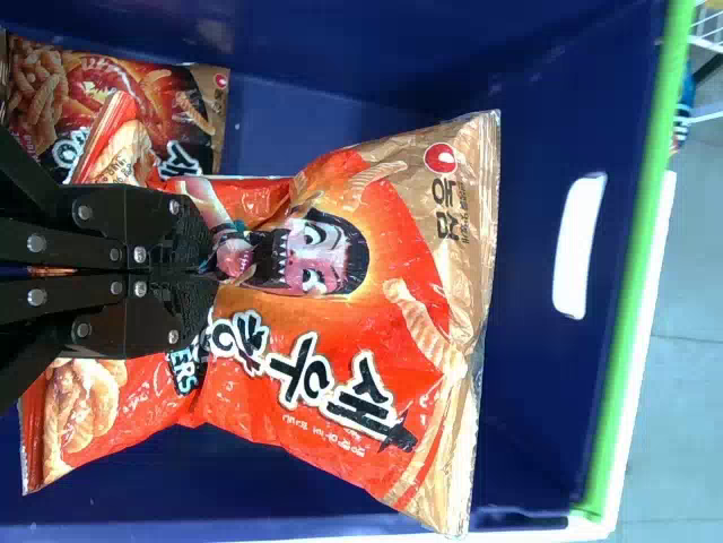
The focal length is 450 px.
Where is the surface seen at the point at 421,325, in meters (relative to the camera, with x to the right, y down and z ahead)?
(0.019, 0.019, 0.152)

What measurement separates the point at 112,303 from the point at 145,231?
0.081 ft

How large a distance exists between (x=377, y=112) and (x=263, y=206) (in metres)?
0.14

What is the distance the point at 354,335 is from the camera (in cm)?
15.7

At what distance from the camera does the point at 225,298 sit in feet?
0.56

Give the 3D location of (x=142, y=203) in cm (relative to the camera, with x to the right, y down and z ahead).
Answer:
(-6.8, -2.0, 13.4)

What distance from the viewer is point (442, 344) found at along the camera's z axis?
0.489ft

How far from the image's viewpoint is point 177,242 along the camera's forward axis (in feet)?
0.50

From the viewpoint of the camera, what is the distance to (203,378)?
17.6cm

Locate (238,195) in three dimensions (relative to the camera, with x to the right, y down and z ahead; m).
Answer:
(-0.054, -0.031, 0.190)

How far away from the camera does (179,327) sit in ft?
0.49

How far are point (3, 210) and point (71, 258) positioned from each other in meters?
0.02

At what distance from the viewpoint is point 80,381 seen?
0.496 feet

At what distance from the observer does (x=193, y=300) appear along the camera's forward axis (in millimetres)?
157

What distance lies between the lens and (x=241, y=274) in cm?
16.5

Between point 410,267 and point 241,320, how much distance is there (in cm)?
6.8

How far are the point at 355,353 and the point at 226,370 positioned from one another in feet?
0.18

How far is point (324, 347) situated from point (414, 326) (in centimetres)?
3.3
